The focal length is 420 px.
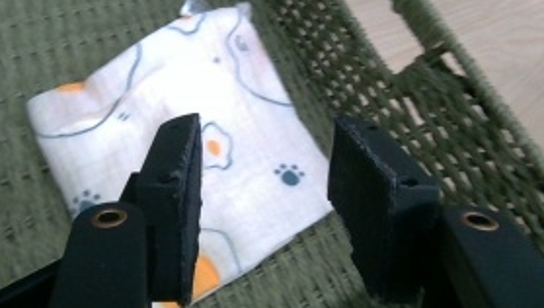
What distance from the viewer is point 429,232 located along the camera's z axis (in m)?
0.07

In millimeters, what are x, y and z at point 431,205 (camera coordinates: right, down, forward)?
(26, 8, 73)

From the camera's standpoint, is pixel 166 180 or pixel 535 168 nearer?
pixel 166 180

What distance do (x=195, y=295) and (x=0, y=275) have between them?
99 mm

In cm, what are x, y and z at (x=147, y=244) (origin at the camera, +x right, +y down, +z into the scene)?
(-1.9, 1.4, 6.3)

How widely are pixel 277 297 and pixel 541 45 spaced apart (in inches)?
14.77

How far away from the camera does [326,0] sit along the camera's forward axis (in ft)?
0.88

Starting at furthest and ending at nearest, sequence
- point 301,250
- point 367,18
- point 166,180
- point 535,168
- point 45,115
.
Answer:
point 367,18 → point 301,250 → point 45,115 → point 535,168 → point 166,180

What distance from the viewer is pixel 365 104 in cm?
27.7

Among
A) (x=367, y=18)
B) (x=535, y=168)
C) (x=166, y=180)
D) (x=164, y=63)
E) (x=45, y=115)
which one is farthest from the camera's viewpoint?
(x=367, y=18)

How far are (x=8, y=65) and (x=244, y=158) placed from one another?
155 millimetres

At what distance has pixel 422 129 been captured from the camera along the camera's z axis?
0.25 meters

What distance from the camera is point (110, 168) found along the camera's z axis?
226 mm

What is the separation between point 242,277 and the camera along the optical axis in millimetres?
250

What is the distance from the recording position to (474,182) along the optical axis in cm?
23.1

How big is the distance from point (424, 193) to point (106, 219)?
0.05 meters

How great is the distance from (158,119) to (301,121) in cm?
9.2

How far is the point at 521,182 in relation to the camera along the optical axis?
8.23 inches

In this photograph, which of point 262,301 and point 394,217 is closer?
point 394,217

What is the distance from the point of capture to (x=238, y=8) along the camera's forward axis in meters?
0.27

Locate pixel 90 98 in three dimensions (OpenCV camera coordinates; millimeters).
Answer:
(-103, -31, 230)

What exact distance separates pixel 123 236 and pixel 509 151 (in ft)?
0.64

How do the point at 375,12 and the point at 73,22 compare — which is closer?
the point at 73,22
